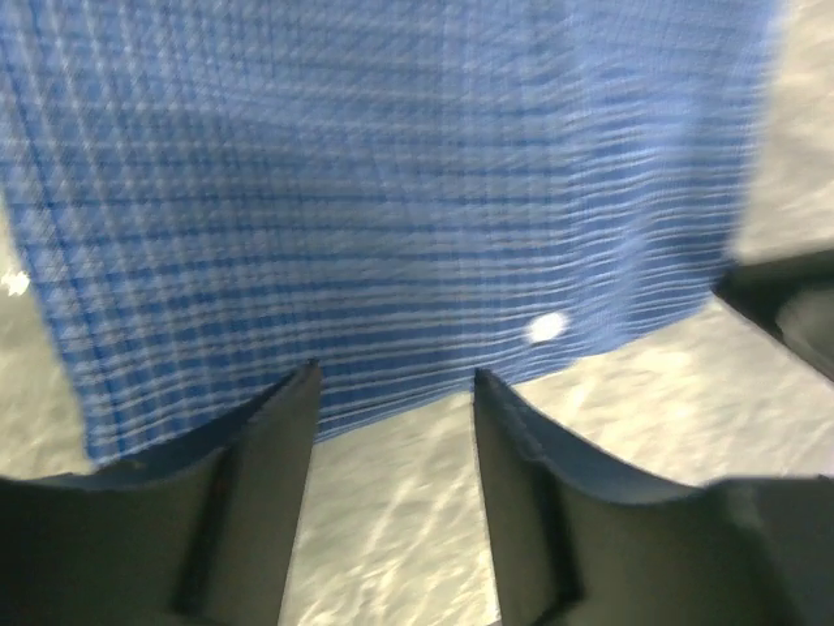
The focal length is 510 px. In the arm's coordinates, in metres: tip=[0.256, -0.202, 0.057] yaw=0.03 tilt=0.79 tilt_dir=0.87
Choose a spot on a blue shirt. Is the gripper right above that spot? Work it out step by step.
Blue shirt: at (391, 194)
Going straight down, the gripper lands at: (328, 329)
Error right in the image ≈ 0.025 m
Error up in the image ≈ 0.047 m
Image right, in the arm's axes = (cos(yaw), sin(yaw)) = (cos(0.03), sin(0.03)) = (1.000, 0.030)
Image up, in the arm's axes = (-sin(yaw), cos(yaw)) = (-0.030, 1.000)
Move = error right * image right + error up * image up = 0.025 * (1.000, 0.030) + 0.047 * (-0.030, 1.000) = (0.024, 0.048) m
Goal = tip + move = (0.256, -0.202) + (0.024, 0.048) = (0.280, -0.154) m
Distance to move = sqrt(0.024^2 + 0.048^2) = 0.054 m
Lined up (within 0.02 m)? 0.054 >= 0.02, so no
